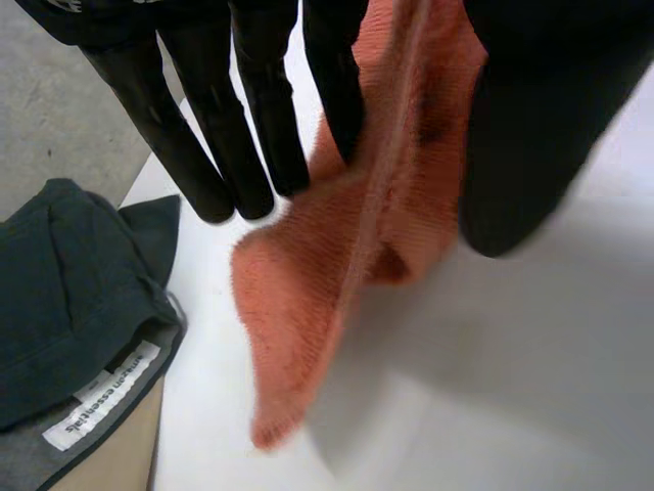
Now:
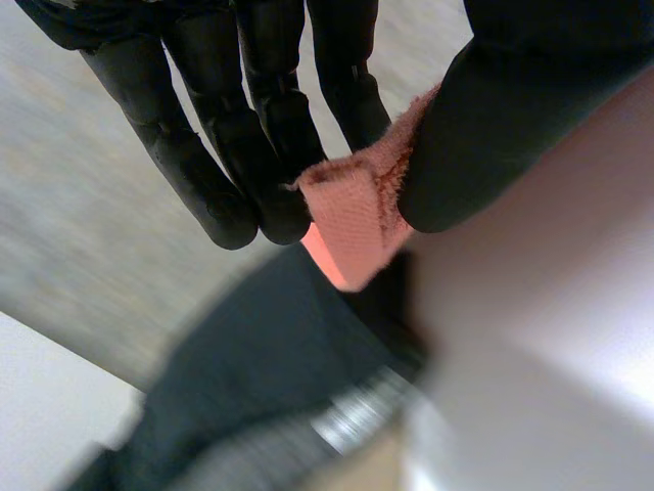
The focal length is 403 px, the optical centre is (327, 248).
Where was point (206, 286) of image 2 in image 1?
out of view
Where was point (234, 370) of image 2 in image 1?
out of view
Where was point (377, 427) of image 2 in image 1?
[125, 409]
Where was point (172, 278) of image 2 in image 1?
out of view
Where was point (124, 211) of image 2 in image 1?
out of view
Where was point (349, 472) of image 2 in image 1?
[84, 474]
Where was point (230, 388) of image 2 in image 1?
out of view
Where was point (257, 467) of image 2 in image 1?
out of view
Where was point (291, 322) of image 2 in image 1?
[12, 310]
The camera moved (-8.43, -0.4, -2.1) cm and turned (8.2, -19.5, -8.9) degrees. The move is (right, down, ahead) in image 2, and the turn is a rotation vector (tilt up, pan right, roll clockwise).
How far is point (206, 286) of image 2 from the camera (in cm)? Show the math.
In image 1: out of view, so can't triangulate
Estimated depth ≈ 60.9 cm
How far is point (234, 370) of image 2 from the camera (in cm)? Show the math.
In image 1: out of view, so can't triangulate
Estimated depth ≈ 28.0 cm
